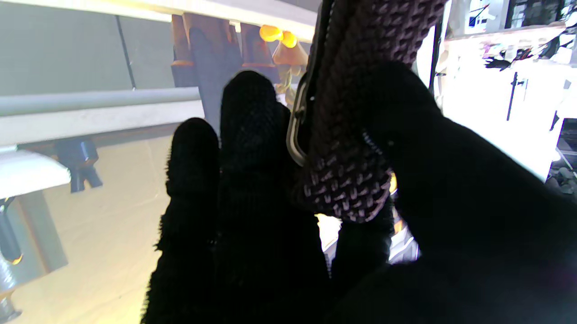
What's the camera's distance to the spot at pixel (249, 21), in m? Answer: 0.415 metres
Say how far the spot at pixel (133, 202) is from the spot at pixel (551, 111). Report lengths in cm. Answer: 327.7 centimetres
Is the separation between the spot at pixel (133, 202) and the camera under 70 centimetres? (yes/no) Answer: yes
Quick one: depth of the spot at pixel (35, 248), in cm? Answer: 24.7 centimetres
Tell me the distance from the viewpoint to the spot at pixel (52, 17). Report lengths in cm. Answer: 24.5 centimetres
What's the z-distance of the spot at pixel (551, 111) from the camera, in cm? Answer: 221.5 centimetres
